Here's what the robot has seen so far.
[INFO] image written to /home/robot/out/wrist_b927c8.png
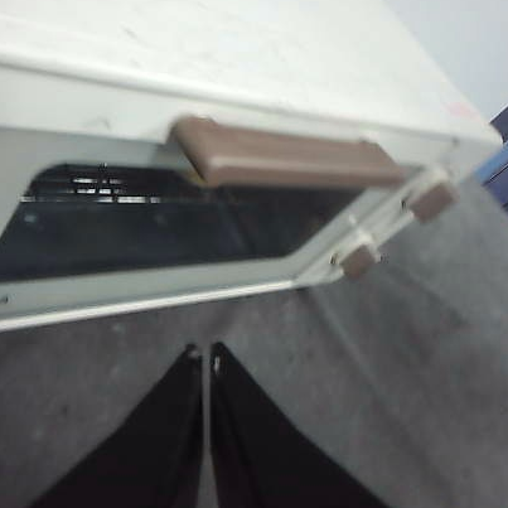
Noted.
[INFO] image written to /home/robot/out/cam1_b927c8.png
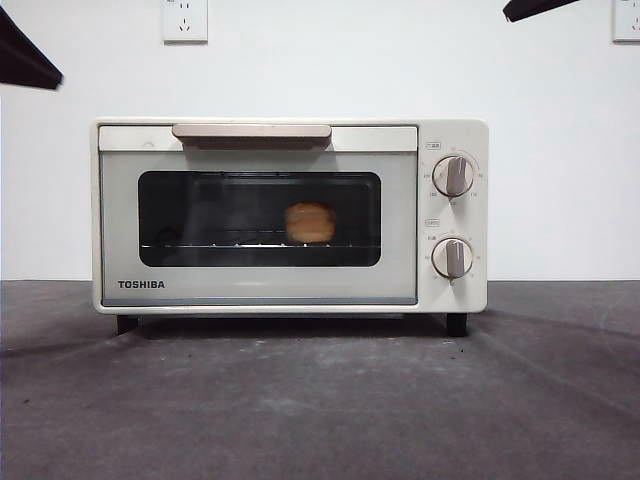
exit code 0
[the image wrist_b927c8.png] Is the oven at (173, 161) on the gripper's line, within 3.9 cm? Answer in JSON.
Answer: {"estimate": true}
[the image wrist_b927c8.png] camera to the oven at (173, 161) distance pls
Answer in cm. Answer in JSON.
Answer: {"estimate_cm": 23.4}
